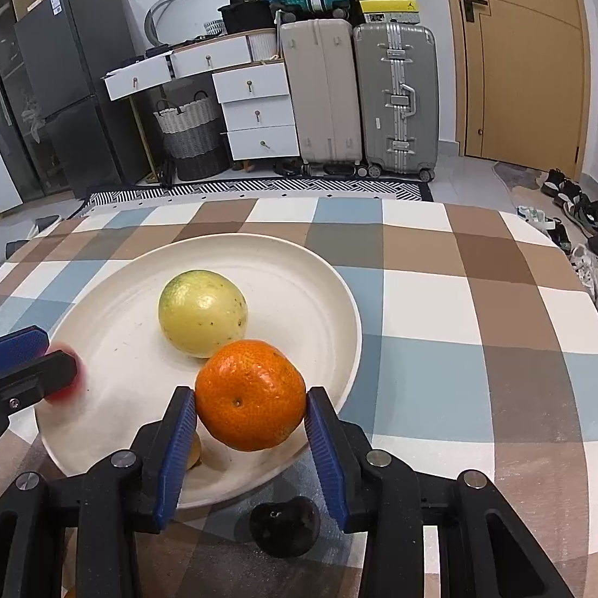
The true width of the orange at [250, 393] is 0.036 m.
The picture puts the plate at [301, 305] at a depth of 0.201 m.
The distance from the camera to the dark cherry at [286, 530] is 0.102 m.
